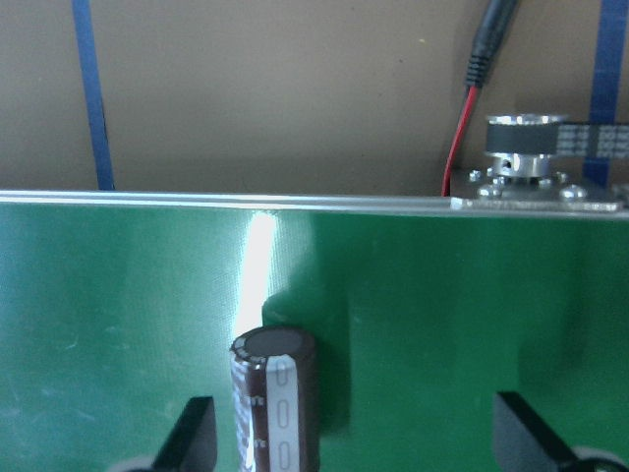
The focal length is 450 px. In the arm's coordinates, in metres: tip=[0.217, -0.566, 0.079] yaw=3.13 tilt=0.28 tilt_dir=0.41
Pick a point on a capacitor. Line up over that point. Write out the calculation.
Capacitor: pixel (275, 403)
Where the gripper would land: (354, 394)
Gap right in the image ≈ -0.023 m
Gap up in the image ≈ 0.006 m
Image right, in the arm's axes = (cos(yaw), sin(yaw)) = (cos(3.13), sin(3.13)) = (-1.000, 0.012)
Image up, in the arm's axes = (-sin(yaw), cos(yaw)) = (-0.012, -1.000)
Move = gap right * image right + gap up * image up = -0.023 * (-1.000, 0.012) + 0.006 * (-0.012, -1.000) = (0.023, -0.006) m
New position = tip + move = (0.217, -0.566) + (0.023, -0.006) = (0.240, -0.572) m
Length of the move = sqrt(0.023^2 + (-0.006)^2) = 0.024 m
Lined up before the move (within 0.02 m)? 0.024 >= 0.02, so no
